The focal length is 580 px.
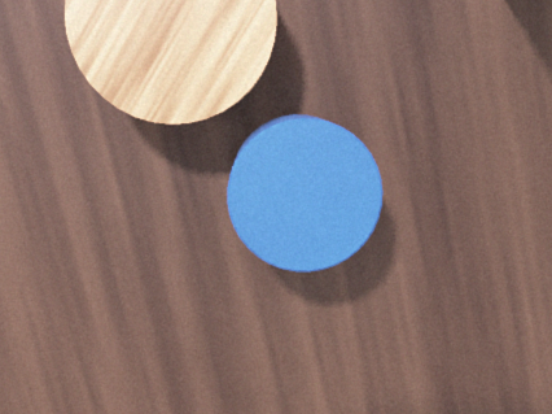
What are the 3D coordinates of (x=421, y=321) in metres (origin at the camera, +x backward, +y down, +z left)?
(-0.171, 0.033, -0.042)

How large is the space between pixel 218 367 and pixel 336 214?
65 mm

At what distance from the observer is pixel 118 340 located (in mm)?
169

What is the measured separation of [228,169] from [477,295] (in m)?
0.080

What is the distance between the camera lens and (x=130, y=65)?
13.2 centimetres

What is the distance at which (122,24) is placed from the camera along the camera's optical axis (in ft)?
0.426

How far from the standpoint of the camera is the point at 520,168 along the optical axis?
16.3 cm

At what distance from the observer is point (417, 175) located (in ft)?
0.534

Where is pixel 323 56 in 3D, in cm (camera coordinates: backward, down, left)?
(-15.6, -4.1, -1.3)

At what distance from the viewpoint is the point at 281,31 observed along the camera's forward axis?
0.506ft

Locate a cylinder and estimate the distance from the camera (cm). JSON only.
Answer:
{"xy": [170, 14], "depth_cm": 13.0}

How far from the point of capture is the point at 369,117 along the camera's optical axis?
0.523ft

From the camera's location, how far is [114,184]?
161mm
